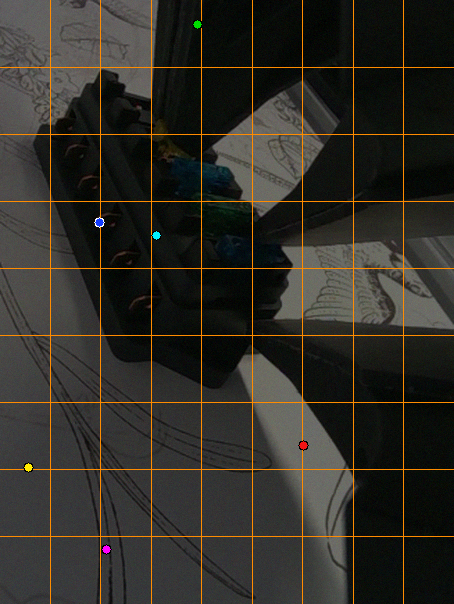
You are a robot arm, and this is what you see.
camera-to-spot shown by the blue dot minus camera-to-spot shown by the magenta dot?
45 millimeters
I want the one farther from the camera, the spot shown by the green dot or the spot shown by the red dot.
the spot shown by the red dot
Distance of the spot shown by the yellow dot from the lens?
105 millimeters
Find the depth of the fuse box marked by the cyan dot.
137 millimeters
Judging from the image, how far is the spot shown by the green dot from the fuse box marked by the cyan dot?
50 millimeters
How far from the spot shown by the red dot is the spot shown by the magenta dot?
64 millimeters
